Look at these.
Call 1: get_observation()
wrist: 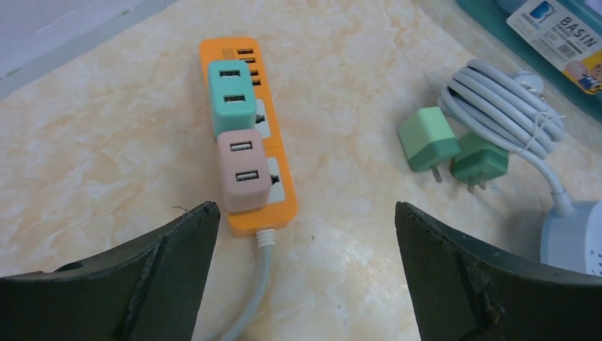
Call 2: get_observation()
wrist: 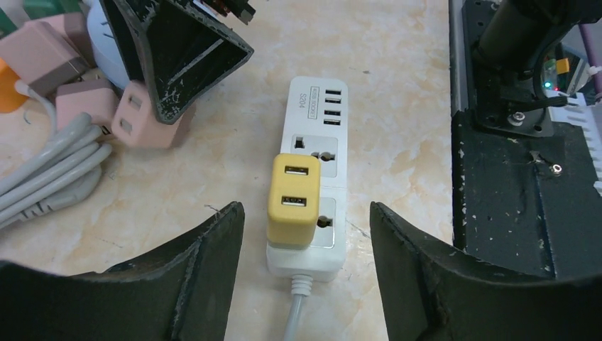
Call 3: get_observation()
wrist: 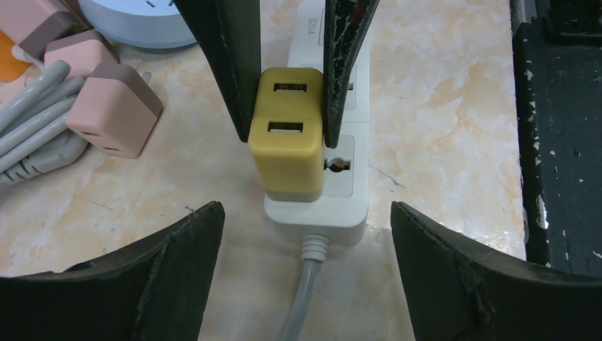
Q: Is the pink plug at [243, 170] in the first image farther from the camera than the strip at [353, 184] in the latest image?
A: yes
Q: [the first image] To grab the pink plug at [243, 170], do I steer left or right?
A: left
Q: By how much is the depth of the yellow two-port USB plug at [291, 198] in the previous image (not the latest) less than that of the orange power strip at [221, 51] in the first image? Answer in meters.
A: 0.090 m
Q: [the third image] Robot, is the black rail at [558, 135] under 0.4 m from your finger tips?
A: yes
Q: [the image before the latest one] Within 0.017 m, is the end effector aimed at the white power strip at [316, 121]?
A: no
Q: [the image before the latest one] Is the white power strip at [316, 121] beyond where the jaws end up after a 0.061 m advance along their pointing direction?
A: yes
